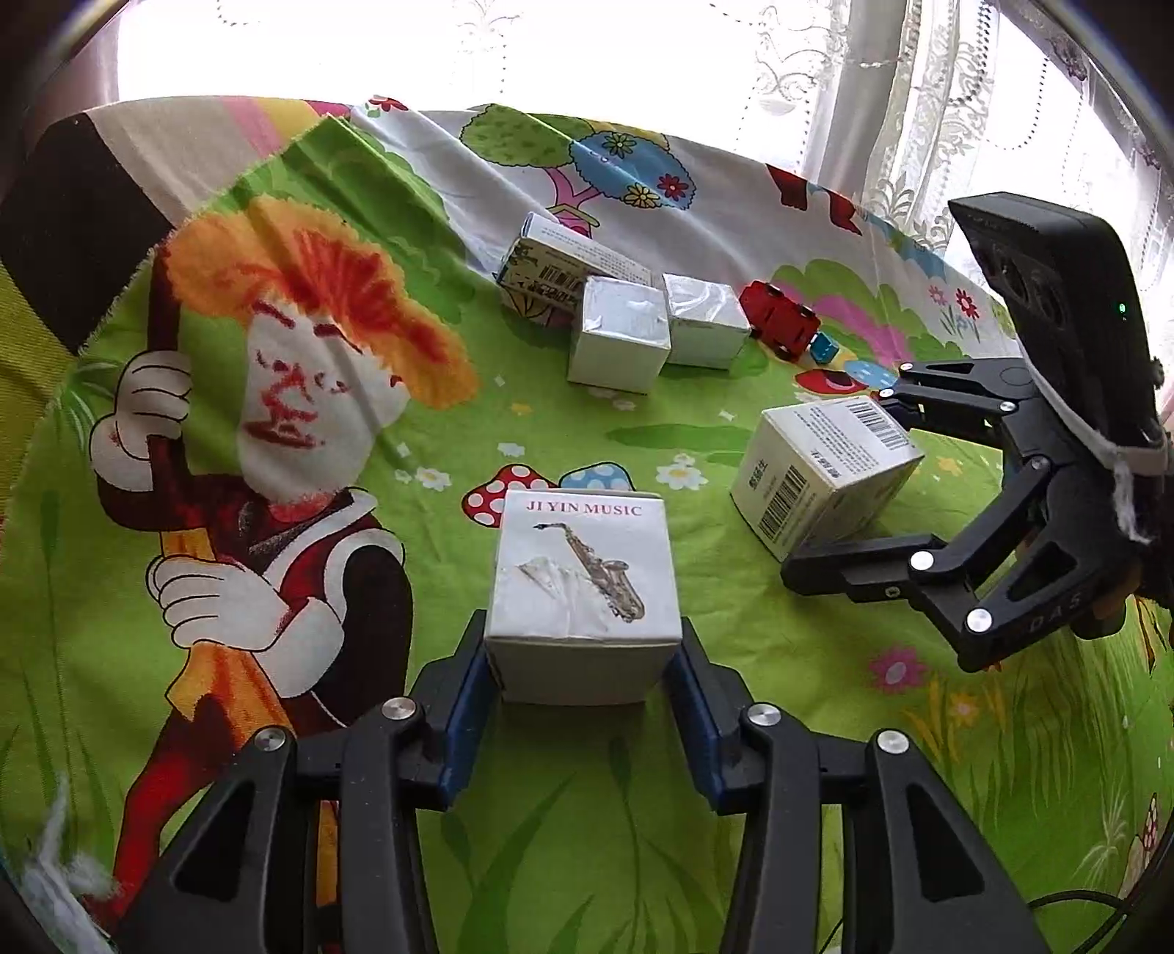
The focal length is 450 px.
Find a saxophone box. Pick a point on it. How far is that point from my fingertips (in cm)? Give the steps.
Where the fingertips would meet: at (578, 624), depth ≈ 13.1 cm
Saxophone box: at (584, 580), depth ≈ 9.5 cm
Forward = object depth - fingertip depth = 9.5 - 13.1 = -3.6 cm
Right of the fingertips ≈ 0.1 cm
Down from the fingertips ≈ -1.9 cm
Distance = sqrt(forward^2 + right^2 + down^2) = sqrt((-3.6)^2 + 0.1^2 + (-1.9)^2) = 4.1 cm
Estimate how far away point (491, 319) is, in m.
0.198
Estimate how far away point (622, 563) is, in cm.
9.8
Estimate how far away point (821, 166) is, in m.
0.296
